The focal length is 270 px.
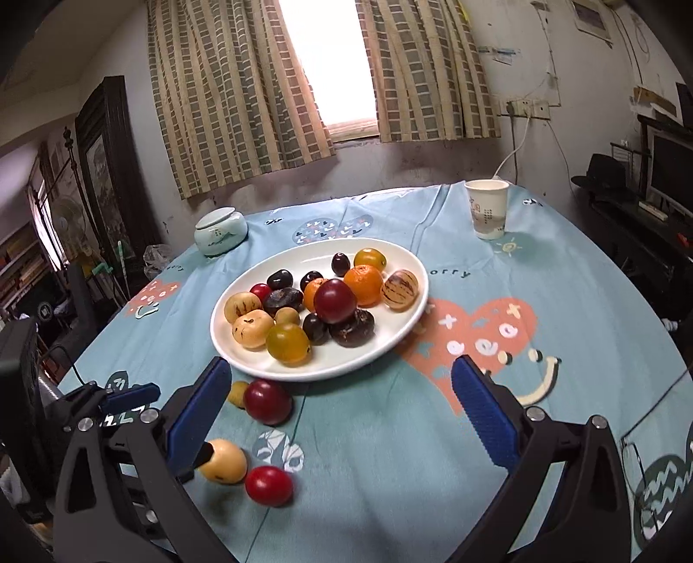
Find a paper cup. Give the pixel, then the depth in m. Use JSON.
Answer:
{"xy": [487, 209], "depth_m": 0.341}

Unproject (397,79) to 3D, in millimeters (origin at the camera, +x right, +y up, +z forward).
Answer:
(199, 744, 747)

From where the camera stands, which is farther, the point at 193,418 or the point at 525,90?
the point at 525,90

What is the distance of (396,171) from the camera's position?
1.04 meters

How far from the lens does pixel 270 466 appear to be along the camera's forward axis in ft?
0.49

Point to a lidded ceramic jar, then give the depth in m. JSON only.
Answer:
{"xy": [220, 231], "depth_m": 0.552}

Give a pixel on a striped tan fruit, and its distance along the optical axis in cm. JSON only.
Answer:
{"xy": [399, 289], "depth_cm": 25.8}

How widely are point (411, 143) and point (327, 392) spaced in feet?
3.42

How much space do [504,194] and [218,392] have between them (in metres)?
0.41

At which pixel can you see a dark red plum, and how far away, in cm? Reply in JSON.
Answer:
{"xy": [335, 300], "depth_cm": 23.1}

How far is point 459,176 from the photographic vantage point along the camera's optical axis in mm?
988

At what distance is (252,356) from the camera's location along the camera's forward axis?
0.852 ft

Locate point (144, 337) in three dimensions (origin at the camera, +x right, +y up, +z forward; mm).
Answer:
(-328, -89, 344)

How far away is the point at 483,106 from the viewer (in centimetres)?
69.8

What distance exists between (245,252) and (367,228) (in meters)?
0.26

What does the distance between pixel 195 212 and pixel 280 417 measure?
1.48 m

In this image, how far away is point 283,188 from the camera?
1.19 m

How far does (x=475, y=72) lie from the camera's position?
63.2 cm

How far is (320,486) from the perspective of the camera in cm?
14.6

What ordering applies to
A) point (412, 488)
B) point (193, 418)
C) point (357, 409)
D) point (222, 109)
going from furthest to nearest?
1. point (222, 109)
2. point (357, 409)
3. point (412, 488)
4. point (193, 418)

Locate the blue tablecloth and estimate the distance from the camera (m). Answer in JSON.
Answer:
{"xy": [390, 455], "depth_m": 0.157}

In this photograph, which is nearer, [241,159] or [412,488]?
[412,488]

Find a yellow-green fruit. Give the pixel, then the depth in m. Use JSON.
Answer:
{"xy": [288, 342], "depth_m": 0.231}
